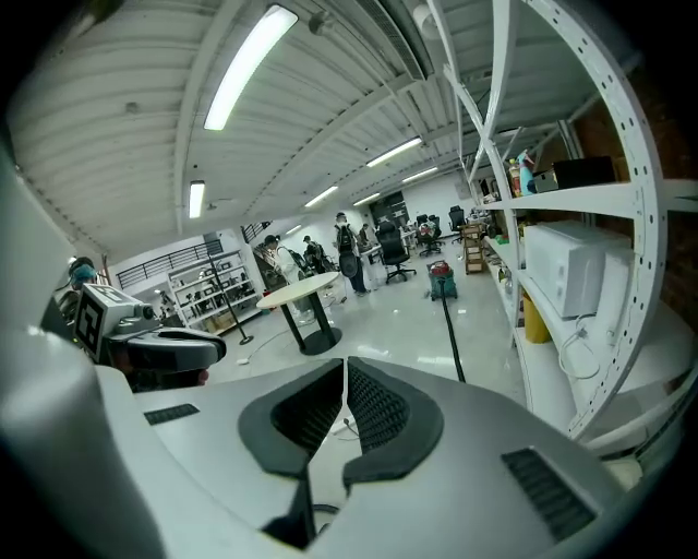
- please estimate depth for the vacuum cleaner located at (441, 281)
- 1.896 metres
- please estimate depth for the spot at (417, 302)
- 2.148 metres
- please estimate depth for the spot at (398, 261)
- 3.108 metres
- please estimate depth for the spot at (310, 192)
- 4.644 metres
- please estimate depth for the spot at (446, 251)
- 4.242 metres
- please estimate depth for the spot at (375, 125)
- 2.295 metres
